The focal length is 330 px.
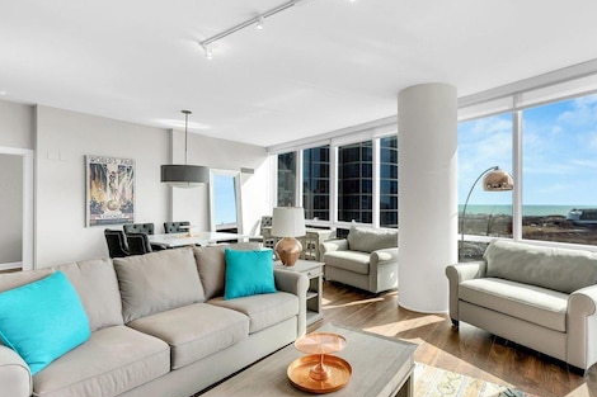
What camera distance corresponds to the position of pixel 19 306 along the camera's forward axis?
188 cm

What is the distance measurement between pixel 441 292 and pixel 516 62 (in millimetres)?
2570

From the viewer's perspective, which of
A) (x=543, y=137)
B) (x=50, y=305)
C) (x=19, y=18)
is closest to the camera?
(x=50, y=305)

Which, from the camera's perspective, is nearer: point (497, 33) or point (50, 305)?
point (50, 305)

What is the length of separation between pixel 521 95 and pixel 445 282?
93.2 inches

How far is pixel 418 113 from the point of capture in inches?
148

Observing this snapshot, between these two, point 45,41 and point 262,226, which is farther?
point 262,226

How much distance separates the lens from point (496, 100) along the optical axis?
3.86 metres

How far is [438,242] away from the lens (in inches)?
144

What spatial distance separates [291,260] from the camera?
3496mm

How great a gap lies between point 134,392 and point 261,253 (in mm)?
1396

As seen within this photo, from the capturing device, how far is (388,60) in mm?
3192

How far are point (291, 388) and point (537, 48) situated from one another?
3.41 metres

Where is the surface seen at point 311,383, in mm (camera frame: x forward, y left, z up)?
(1535, -72, -856)

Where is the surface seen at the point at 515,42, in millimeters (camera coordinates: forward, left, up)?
(2702, -1919, 1379)

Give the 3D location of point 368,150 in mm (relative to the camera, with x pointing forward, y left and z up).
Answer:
(5876, -1311, 875)

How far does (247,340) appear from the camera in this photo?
8.29 ft

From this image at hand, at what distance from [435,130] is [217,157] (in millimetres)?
5068

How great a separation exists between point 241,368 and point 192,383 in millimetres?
428

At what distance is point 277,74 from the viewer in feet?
12.3

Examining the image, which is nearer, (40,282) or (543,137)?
(40,282)

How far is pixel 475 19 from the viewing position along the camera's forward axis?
2400mm

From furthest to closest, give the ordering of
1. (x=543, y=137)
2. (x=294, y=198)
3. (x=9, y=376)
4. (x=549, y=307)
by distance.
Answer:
(x=294, y=198) > (x=543, y=137) > (x=549, y=307) > (x=9, y=376)
